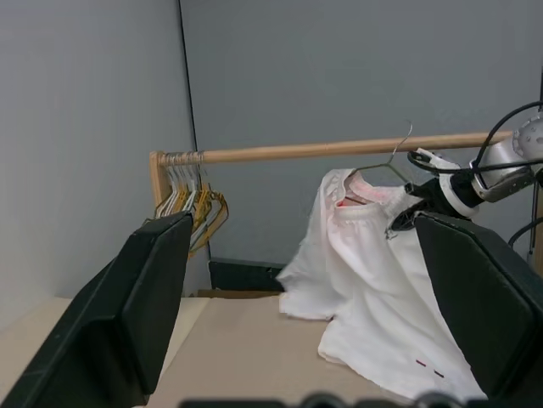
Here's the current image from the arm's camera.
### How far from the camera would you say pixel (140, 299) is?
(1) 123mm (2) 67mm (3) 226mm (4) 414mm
2

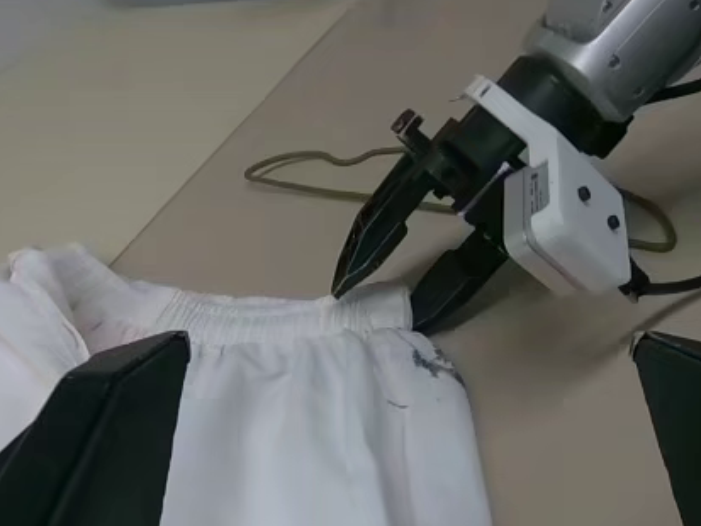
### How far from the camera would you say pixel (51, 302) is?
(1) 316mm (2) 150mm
1

